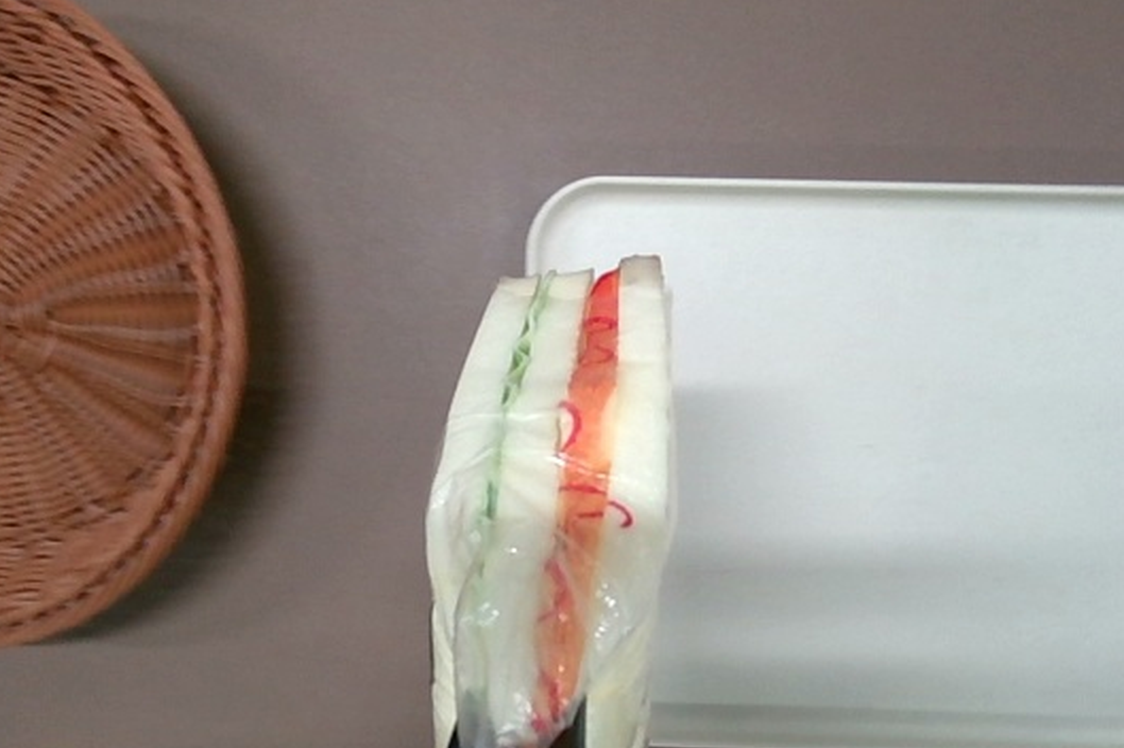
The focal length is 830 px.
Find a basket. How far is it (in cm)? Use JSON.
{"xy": [32, 321], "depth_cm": 37.7}
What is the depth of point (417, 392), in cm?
39.2
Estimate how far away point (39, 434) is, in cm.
38.5
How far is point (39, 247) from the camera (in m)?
0.371
